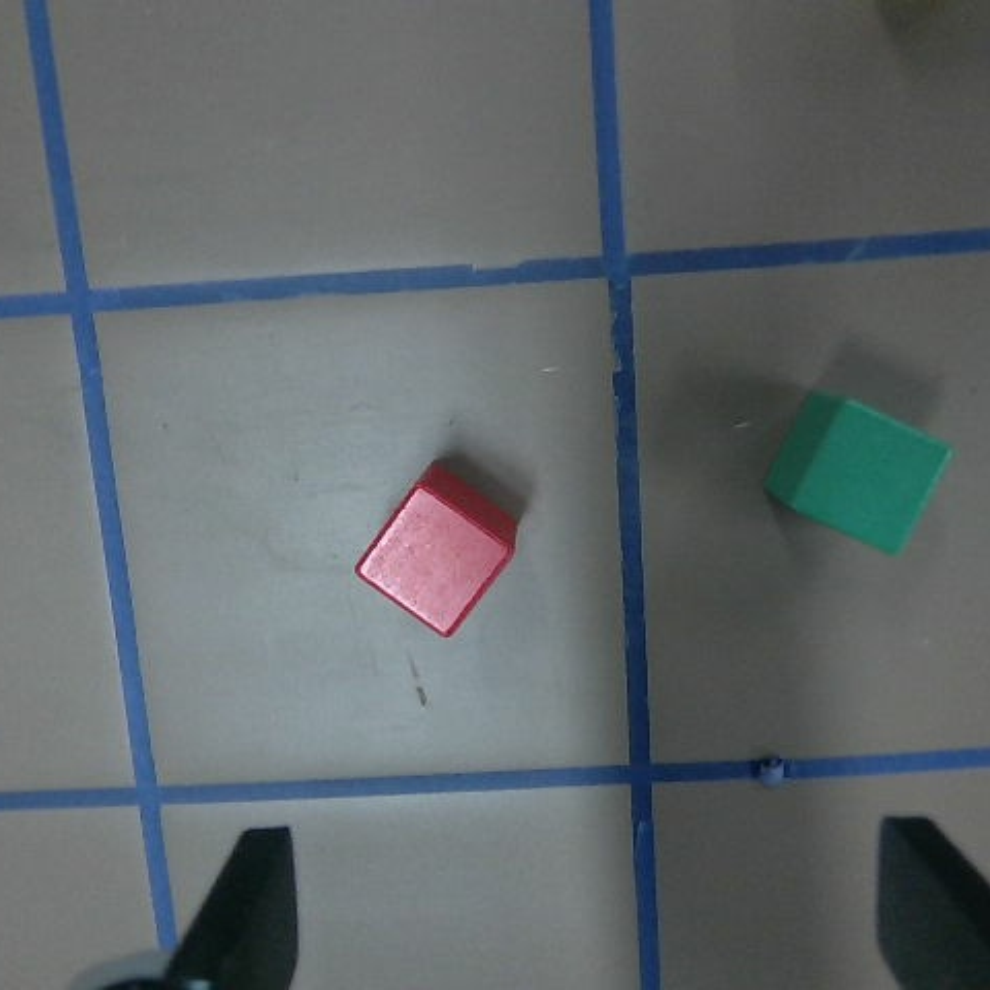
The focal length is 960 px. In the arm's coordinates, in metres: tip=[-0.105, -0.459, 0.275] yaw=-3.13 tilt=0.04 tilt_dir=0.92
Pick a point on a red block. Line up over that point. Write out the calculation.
Red block: at (446, 541)
Spot straight below the gripper: (552, 532)
Error right in the picture ≈ -0.044 m
Error up in the picture ≈ 0.007 m
Picture right, in the arm's axes = (cos(yaw), sin(yaw)) = (cos(-3.13), sin(-3.13)) = (-1.000, -0.012)
Picture up, in the arm's axes = (-sin(yaw), cos(yaw)) = (0.012, -1.000)
Move = error right · picture right + error up · picture up = -0.044 · (-1.000, -0.012) + 0.007 · (0.012, -1.000) = (0.044, -0.006) m
New position = tip + move = (-0.105, -0.459) + (0.044, -0.006) = (-0.061, -0.465) m
Distance to move = √(0.044² + (-0.006)²) = 0.044 m
Lined up to begin with (within 0.02 m)? 0.044 ≥ 0.02, so no
